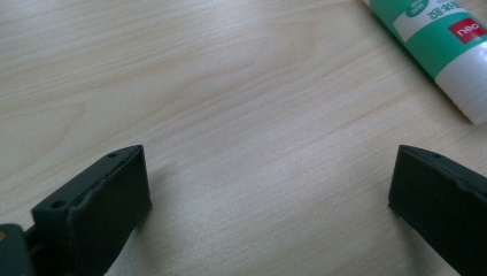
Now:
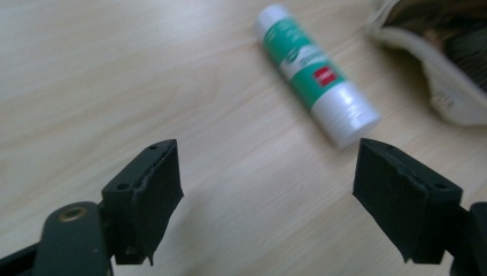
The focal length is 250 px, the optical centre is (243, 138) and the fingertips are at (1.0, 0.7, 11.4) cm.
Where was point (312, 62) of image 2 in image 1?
[452, 12]
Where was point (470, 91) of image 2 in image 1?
out of view
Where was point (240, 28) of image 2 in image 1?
out of view
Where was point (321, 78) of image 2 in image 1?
[462, 33]
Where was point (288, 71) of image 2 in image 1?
[408, 28]
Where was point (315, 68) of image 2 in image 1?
[455, 19]
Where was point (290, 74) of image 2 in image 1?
[409, 31]
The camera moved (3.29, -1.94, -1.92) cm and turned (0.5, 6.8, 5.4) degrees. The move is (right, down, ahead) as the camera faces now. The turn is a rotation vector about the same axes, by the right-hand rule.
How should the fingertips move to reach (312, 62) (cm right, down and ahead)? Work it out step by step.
Same point in image 1: (452, 12)
Lens distortion: small
Without the rotation = (452, 12) rotated by (-0.5, -6.8, -5.4) degrees = (394, 9)
Shift in x = 394 − 312 = 82 px
Pixels from centre = 394 − 243 = 151 px
Depth = (focal length × move right − pixels from centre × move ahead) / shift = (250 × 3.29 − 151 × (-1.92)) / 82 = (822.5 − (-289.92)) / 82 = 1112.42 / 82 = 13.6 cm
Right of the camera = (x − centre x) × depth / focal length = (312 − 243) × 13.6 / 250 = 3.8 cm
Down from the camera = (y − centre y) × depth / focal length = (62 − 138) × 13.6 / 250 = -4.1 cm
Offset = (right, down, depth) − fingertips = (3.8, -4.1, 13.6) − (1.0, 0.7, 11.4) = (2.8, -4.8, 2.2) cm
Between the fingers? no
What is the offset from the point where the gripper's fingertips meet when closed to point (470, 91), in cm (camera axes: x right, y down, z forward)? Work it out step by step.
Same point in image 1: out of view, so can't triangulate
Depth by eye ≈ 12.3 cm
Right of the camera = (x − centre x) × depth / focal length = (470 − 243) × 12.3 / 250 = 11.2 cm
Down from the camera = (y − centre y) × depth / focal length = (91 − 138) × 12.3 / 250 = -2.3 cm
Offset = (right, down, depth) − fingertips = (11.2, -2.3, 12.3) − (1.0, 0.7, 11.4) = (10.2, -3.0, 0.9) cm
Between the fingers? no
